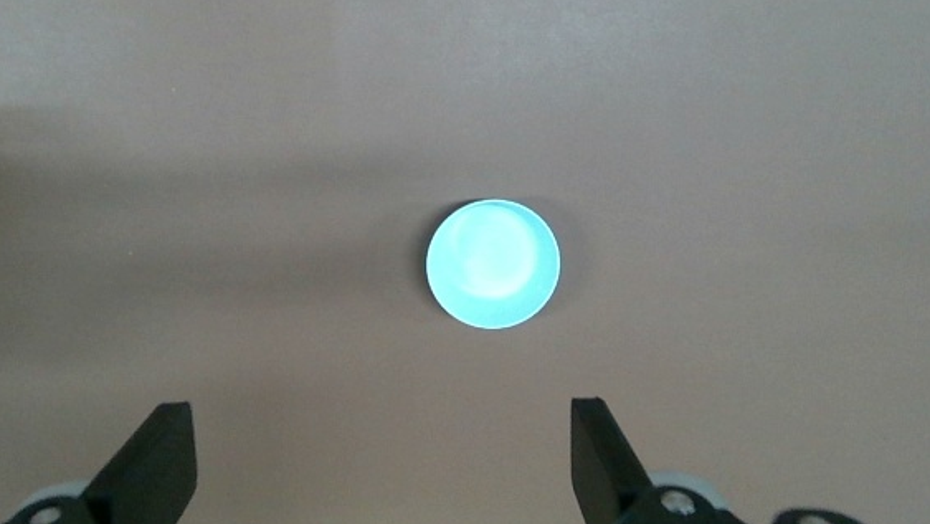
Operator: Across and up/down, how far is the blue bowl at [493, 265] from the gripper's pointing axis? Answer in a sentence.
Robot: The alignment correction needed for the blue bowl at [493, 265] in the gripper's own frame is 0.079 m right and 0.073 m down.
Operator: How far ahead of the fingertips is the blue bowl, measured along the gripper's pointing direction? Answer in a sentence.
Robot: Along the gripper's pointing direction, the blue bowl lies ahead of the fingertips by 0.434 m.
